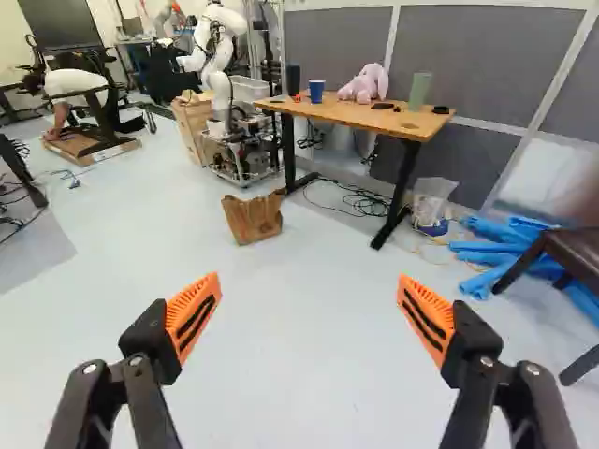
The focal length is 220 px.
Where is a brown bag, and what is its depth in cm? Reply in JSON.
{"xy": [254, 219], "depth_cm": 133.5}
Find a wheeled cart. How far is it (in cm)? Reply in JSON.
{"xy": [241, 150], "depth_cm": 169.3}
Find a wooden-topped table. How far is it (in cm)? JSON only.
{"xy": [360, 116], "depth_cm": 112.5}
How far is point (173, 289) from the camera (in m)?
1.151
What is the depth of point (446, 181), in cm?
132.2
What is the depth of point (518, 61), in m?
1.014
